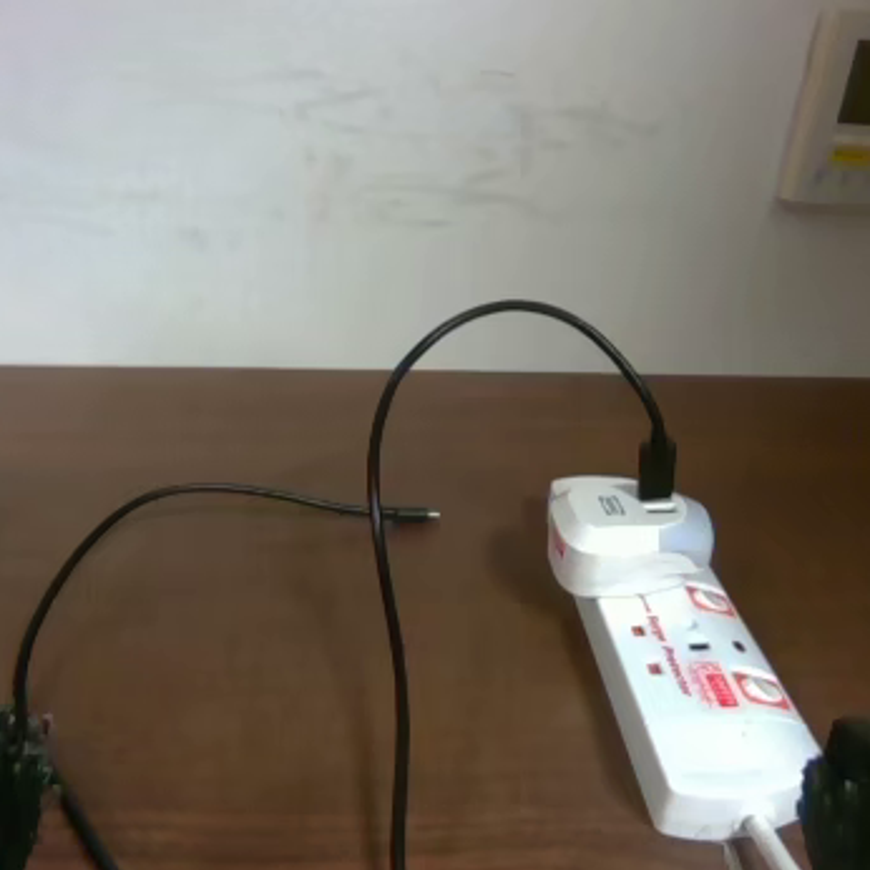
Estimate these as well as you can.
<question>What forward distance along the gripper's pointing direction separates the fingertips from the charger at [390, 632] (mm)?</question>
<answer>211 millimetres.</answer>
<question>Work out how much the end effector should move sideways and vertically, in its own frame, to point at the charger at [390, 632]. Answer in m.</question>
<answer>0.019 metres left, 0.142 metres down.</answer>
